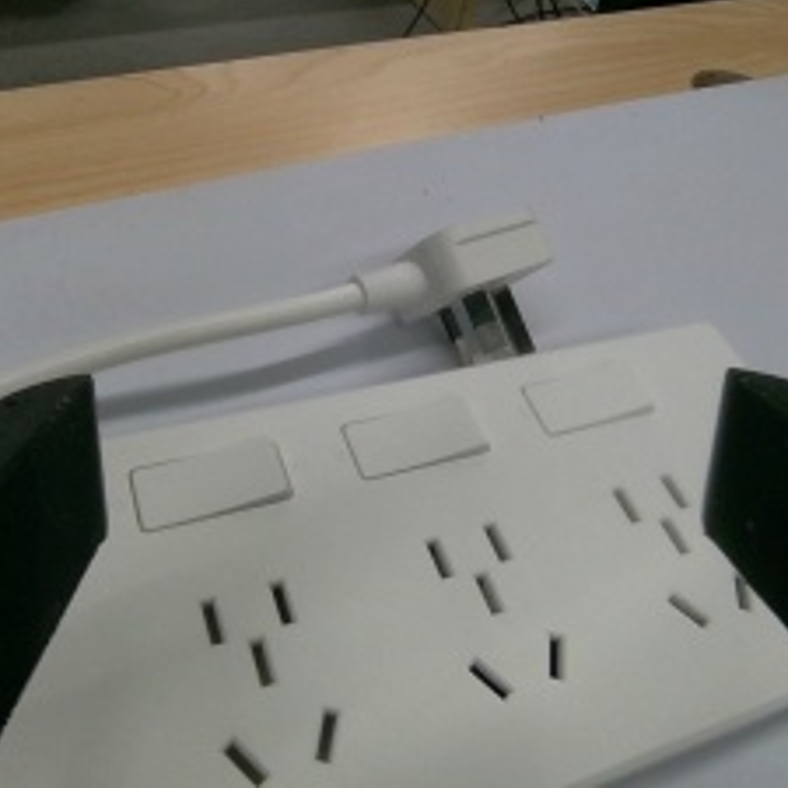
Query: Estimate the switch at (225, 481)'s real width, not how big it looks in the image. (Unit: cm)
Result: approx. 1.3 cm
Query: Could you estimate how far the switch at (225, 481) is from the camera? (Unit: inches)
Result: approx. 5.8 in
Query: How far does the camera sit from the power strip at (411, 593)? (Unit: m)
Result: approx. 0.140 m
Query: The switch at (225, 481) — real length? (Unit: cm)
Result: approx. 2.9 cm
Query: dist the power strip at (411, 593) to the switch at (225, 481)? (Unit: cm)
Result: approx. 4.1 cm
